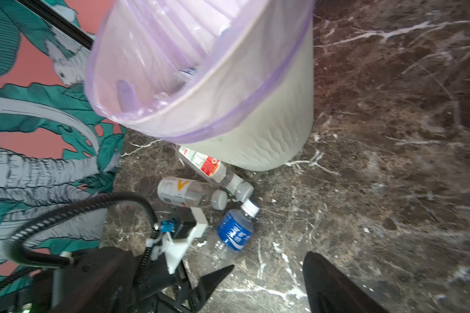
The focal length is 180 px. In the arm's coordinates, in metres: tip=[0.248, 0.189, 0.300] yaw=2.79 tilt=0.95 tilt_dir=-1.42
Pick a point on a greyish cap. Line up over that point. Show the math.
Greyish cap: pixel (219, 200)
Where the gripper would land: (301, 235)
Gap right in the picture ~ -0.147 m
Gap up in the picture ~ 0.066 m
Picture right, in the arm's axes = (cos(yaw), sin(yaw)) = (cos(2.79), sin(2.79)) = (-0.939, 0.344)
Picture up, in the arm's axes = (-sin(yaw), cos(yaw)) = (-0.344, -0.939)
Move = gap right * picture right + gap up * picture up = -0.147 * (-0.939, 0.344) + 0.066 * (-0.344, -0.939) = (0.115, -0.113) m
Target = tip + move = (0.248, 0.189) + (0.115, -0.113) = (0.363, 0.076) m
Distance to move = sqrt(0.115**2 + (-0.113)**2) = 0.161 m
Lined up already (within 0.02 m)? 0.161 >= 0.02, so no
